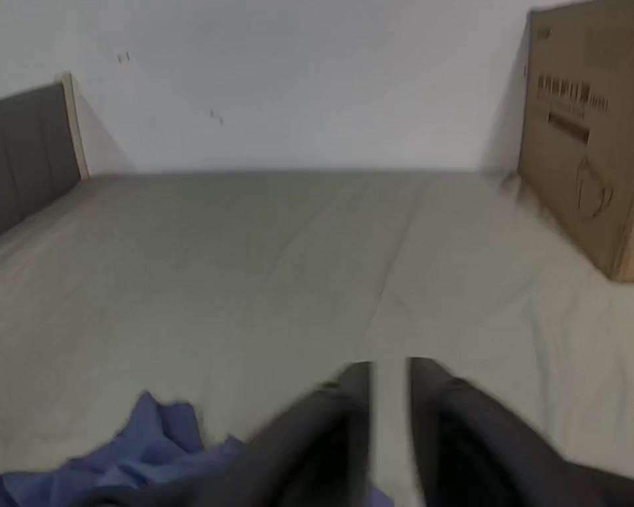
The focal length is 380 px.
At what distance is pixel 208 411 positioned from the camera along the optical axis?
397 mm

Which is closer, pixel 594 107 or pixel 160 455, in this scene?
pixel 160 455

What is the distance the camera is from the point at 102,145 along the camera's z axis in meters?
1.213

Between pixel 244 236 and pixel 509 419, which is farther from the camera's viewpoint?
pixel 244 236

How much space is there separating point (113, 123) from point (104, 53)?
0.246m

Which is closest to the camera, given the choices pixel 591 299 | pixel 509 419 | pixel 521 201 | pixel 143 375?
pixel 509 419

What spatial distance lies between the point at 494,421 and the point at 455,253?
60.1 cm

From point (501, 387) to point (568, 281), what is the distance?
0.879 ft

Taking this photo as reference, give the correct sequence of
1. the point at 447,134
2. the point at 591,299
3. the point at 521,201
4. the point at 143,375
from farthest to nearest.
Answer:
the point at 447,134 > the point at 521,201 > the point at 591,299 > the point at 143,375

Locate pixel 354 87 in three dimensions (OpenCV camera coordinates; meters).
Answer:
(0.093, -0.462, 0.978)

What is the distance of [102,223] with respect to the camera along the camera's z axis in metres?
0.860

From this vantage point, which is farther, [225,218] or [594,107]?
[225,218]

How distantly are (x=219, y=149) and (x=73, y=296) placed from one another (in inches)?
27.32

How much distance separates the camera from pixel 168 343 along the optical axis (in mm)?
495

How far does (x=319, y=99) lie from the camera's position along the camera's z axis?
1.012 m

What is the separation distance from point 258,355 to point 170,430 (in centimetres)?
14.6

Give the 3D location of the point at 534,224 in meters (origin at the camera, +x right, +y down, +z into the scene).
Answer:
(0.456, -0.053, 0.700)

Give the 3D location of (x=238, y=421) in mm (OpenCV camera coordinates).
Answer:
(-90, 182, 385)

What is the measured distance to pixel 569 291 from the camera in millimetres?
498

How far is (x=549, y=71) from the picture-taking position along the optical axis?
2.315ft

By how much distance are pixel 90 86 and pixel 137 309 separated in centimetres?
100.3

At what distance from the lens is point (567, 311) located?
46.2cm

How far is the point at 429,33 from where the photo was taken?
0.860 meters
